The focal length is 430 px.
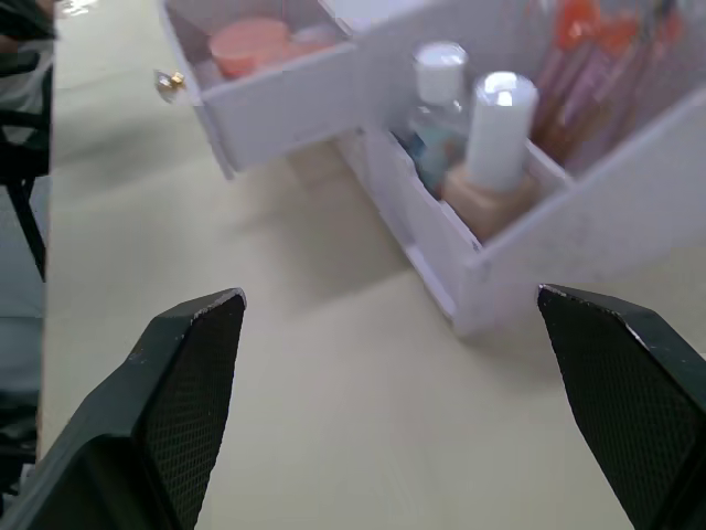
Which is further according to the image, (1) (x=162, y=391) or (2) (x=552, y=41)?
(2) (x=552, y=41)

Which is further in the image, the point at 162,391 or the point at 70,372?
the point at 70,372

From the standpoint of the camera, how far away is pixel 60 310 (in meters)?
0.286

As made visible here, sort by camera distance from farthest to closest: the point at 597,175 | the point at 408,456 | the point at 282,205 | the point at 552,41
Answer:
the point at 282,205 → the point at 552,41 → the point at 408,456 → the point at 597,175

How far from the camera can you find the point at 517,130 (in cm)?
17.2

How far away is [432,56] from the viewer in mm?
201

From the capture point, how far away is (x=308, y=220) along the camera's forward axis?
0.307 meters

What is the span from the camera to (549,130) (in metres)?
0.250

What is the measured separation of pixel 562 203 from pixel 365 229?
143 mm

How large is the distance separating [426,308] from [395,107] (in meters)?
0.117

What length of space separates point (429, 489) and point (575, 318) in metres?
0.141

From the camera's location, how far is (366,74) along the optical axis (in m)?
0.230

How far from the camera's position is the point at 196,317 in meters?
0.075

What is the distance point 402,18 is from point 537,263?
137mm

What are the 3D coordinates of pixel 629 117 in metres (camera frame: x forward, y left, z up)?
(0.239, -0.151, 0.080)

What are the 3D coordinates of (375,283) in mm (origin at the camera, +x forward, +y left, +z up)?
(268, -12, -14)

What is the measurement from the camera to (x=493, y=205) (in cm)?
19.7

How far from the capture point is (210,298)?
0.092m

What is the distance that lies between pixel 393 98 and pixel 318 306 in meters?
0.128

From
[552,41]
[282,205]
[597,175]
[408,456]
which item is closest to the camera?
[597,175]

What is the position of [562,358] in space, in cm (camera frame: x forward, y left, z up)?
(9.3, -4.4, -2.1)

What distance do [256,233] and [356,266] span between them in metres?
0.079

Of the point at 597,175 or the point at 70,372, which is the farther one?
the point at 70,372
